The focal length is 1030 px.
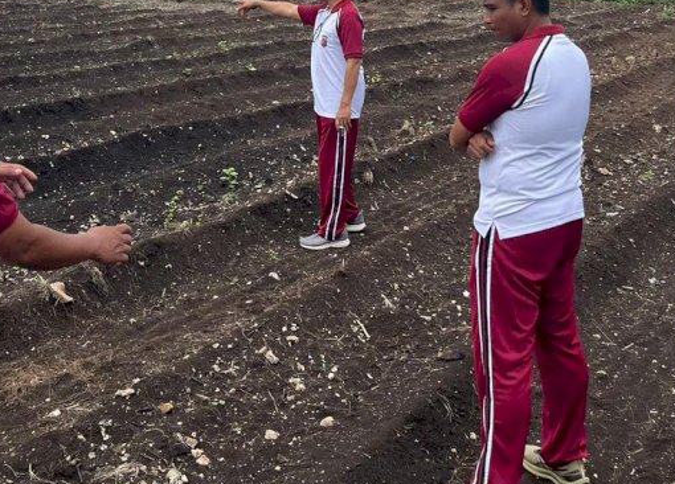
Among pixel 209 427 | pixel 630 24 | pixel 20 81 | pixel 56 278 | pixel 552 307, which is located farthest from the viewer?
pixel 630 24

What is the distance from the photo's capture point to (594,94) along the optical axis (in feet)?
38.5

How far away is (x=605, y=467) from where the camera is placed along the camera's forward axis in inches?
164

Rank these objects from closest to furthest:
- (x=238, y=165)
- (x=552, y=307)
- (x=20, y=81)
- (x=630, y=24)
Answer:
(x=552, y=307) < (x=238, y=165) < (x=20, y=81) < (x=630, y=24)

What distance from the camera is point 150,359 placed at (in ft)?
16.5

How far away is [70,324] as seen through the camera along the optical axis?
549cm

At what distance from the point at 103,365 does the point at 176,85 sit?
6.49 m

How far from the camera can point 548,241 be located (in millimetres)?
3473

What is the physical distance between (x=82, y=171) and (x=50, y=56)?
5.48 m

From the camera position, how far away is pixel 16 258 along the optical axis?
249cm

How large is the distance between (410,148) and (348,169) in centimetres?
253

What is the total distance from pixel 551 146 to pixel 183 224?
12.9 feet

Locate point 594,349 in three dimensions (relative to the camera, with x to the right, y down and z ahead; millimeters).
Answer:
(1320, 553, 5318)

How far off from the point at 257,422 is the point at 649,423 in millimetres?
1712

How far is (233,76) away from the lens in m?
11.6

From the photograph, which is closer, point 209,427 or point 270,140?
point 209,427

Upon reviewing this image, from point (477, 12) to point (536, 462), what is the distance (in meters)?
17.2

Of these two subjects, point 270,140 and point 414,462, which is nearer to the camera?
point 414,462

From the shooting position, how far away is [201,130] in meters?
9.41

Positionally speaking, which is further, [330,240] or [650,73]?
[650,73]

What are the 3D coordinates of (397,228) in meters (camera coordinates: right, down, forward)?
(0.41, -0.10, 7.05)

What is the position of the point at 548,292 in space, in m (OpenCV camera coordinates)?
(0.73, 0.18, 3.59)

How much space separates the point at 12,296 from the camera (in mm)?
5599
